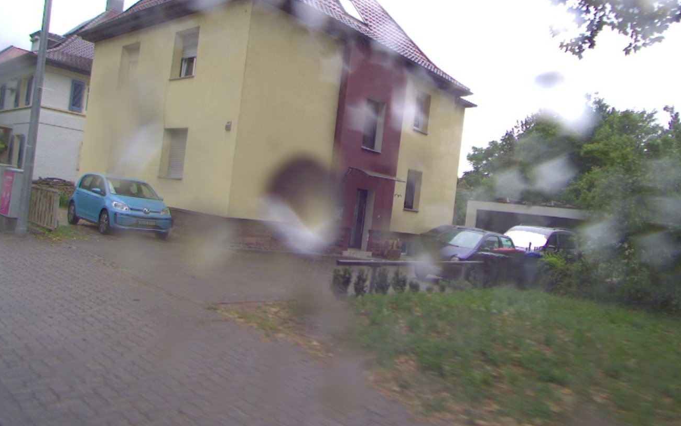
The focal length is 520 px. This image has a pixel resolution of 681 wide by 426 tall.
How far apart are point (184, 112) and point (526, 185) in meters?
32.2

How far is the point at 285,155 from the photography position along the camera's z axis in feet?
49.9

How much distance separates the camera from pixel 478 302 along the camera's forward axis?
8.23 m

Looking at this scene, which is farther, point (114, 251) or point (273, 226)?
point (273, 226)

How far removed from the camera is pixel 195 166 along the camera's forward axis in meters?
15.3

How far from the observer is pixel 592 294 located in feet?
37.2

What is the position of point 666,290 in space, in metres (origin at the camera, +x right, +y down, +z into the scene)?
(6.76, 1.54, 10.40)

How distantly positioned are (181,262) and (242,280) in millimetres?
1980

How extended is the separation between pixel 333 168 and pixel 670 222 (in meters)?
9.46

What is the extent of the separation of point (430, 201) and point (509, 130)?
1754 inches

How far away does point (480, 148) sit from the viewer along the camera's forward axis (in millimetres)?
63544

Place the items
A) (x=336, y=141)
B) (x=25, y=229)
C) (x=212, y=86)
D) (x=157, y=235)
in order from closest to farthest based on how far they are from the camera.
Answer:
(x=25, y=229)
(x=157, y=235)
(x=212, y=86)
(x=336, y=141)

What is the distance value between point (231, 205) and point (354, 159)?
4653 mm

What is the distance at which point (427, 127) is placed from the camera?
2044 centimetres

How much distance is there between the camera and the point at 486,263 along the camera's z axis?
11.2 meters

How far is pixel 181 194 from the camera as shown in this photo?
15680mm

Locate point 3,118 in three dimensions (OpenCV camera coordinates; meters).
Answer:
(-18.80, -5.09, 29.88)

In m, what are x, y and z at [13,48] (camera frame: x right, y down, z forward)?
(-28.14, -13.67, 45.99)

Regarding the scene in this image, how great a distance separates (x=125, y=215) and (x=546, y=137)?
3678 cm

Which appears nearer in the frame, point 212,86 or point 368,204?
point 212,86

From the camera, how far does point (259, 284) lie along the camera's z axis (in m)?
8.89

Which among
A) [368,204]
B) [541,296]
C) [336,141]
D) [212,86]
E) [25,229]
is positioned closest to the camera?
[541,296]

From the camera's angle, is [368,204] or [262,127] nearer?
[262,127]
